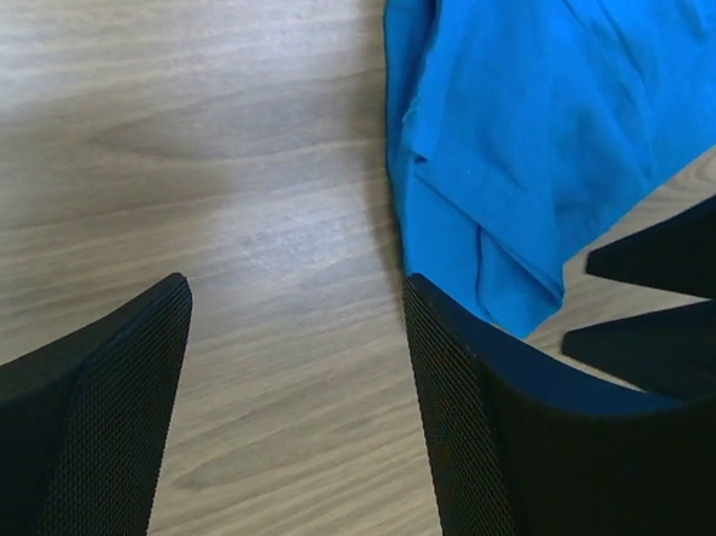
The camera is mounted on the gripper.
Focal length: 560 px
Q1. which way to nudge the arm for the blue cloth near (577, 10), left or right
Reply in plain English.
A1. Horizontally, the blue cloth is offset from the gripper to the right.

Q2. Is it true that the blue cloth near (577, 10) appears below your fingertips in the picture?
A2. No.

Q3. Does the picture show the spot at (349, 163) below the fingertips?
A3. No.

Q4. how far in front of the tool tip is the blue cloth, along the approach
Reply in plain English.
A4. The blue cloth lies ahead of the gripper tips, along the gripper axis, by 6.0 inches.

